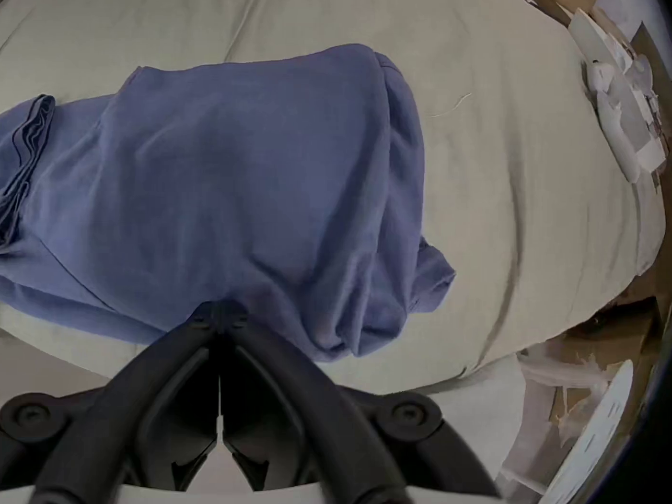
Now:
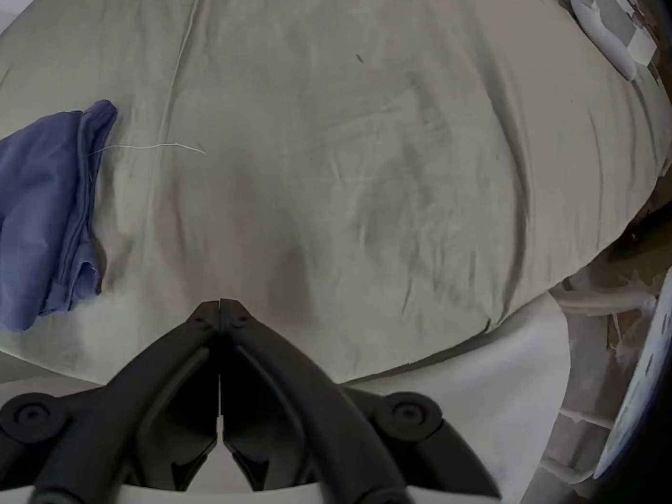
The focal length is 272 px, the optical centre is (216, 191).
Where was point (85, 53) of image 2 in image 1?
[121, 16]
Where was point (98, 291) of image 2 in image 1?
moved
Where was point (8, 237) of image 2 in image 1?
moved
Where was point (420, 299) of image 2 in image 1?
[409, 336]
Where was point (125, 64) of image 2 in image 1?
[165, 39]
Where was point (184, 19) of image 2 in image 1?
[235, 9]
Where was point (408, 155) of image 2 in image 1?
[427, 204]
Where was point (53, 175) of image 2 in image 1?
moved
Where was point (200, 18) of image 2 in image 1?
[252, 13]
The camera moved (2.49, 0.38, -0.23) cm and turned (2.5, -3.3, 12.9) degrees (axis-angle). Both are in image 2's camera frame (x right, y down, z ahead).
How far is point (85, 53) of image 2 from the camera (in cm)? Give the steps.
Same point in image 1: (121, 16)
Lens distortion: too large to triangulate
Depth: about 29.2 cm
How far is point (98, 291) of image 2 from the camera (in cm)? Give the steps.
Same point in image 1: it moved, so can't triangulate
Depth: about 16.6 cm
